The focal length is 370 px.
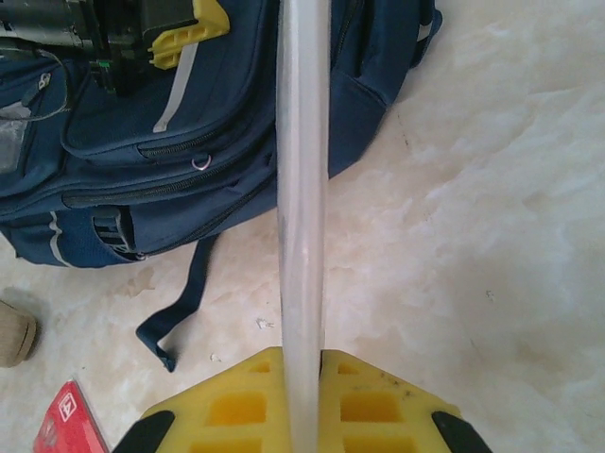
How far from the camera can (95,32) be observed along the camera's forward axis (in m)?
0.226

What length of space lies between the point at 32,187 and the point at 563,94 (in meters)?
0.394

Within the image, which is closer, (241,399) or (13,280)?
(241,399)

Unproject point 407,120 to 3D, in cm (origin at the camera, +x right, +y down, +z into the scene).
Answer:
(7.4, -7.8, 26.2)

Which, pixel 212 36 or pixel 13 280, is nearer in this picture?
pixel 212 36

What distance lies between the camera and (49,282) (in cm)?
46.4

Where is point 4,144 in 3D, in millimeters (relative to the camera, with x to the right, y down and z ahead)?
(-283, -81, 348)

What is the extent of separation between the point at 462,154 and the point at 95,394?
15.01 inches

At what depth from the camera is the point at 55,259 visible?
357mm

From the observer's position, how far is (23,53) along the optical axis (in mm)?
230

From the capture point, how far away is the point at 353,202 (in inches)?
10.46

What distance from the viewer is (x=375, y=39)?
23.2 centimetres

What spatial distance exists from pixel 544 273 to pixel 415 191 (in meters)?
0.087

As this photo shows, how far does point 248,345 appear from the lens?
0.276 meters

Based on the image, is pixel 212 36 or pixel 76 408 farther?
pixel 76 408

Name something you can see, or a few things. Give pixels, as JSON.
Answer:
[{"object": "clear packet", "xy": [302, 170]}]

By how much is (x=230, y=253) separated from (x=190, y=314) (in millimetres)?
62

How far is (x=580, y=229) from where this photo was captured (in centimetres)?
18.9
